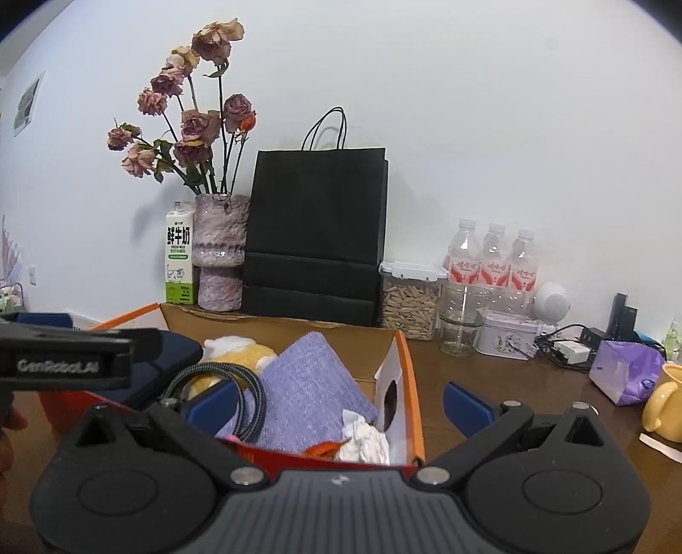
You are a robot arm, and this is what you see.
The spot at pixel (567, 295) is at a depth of 519 millimeters.
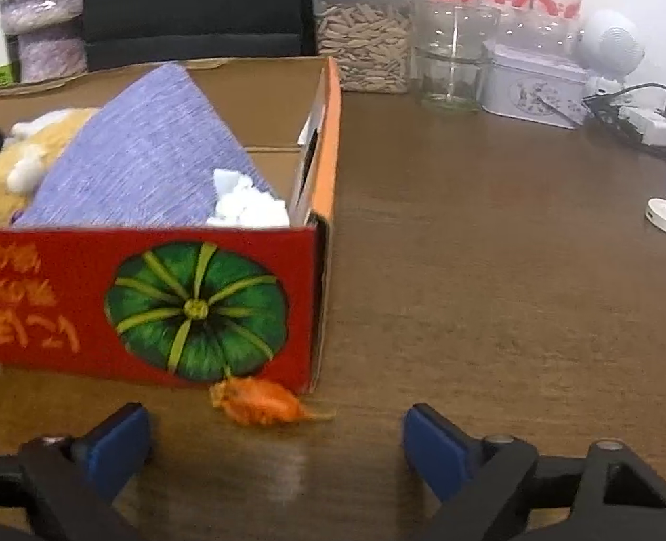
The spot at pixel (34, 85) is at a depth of 325 millimeters.
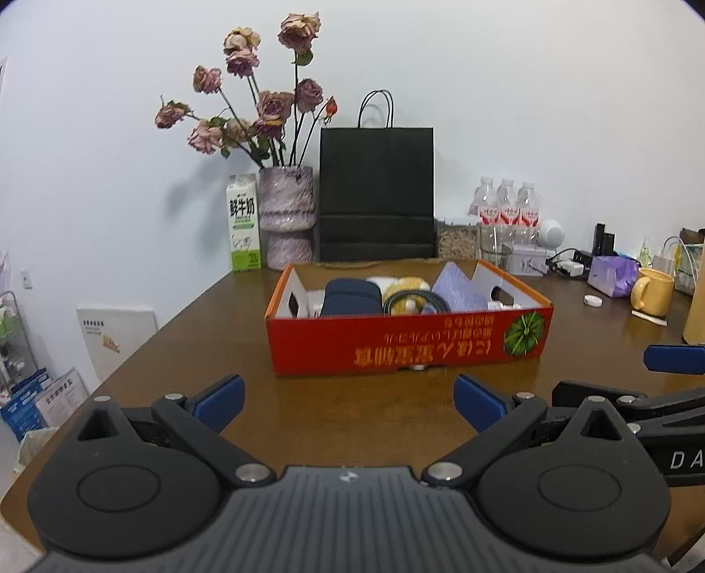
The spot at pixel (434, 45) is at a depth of 659 millimeters.
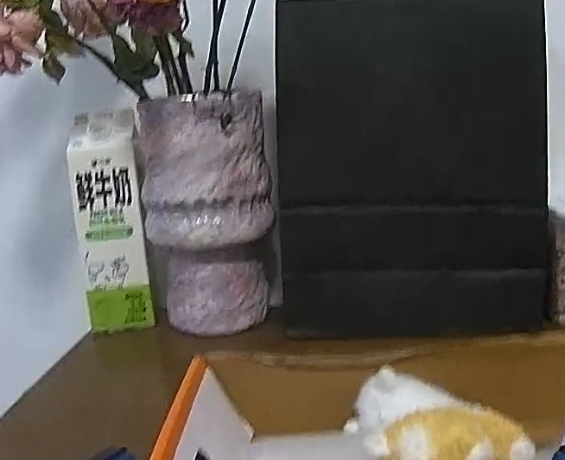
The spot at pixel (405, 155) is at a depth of 591 millimeters.
